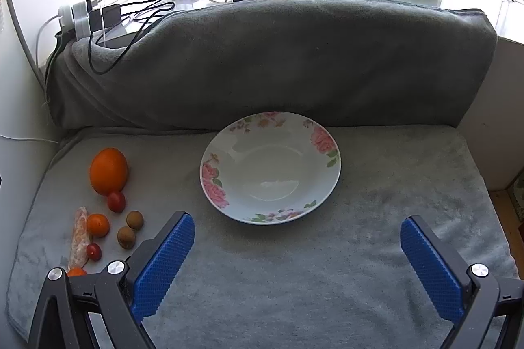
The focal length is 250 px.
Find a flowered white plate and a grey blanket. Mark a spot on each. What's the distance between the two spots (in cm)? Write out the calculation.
Flowered white plate: pixel (269, 167), depth ≈ 33.7 cm
Grey blanket: pixel (335, 61), depth ≈ 30.4 cm
Offset in the image plane ≈ 16.1 cm
Depth offset = 33.7 − 30.4 = 3.3 cm
Total distance = √(offset in the image plane² + depth offset²) = √(16.1² + 3.3²) = 16.4 cm
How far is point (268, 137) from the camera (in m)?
0.362
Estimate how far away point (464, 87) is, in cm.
30.6
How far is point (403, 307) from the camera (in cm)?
20.0
